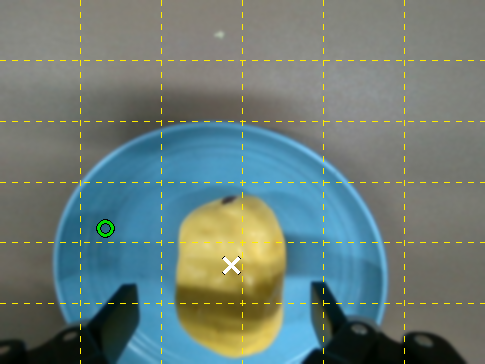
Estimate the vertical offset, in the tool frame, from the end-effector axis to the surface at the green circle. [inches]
Approximately 1.2 inches up.
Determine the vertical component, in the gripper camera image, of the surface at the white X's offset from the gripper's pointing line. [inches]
The surface at the white X is 1.0 inches up.
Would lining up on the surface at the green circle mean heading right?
no
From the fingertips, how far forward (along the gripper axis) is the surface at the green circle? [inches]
About 0.8 inches, forward only.
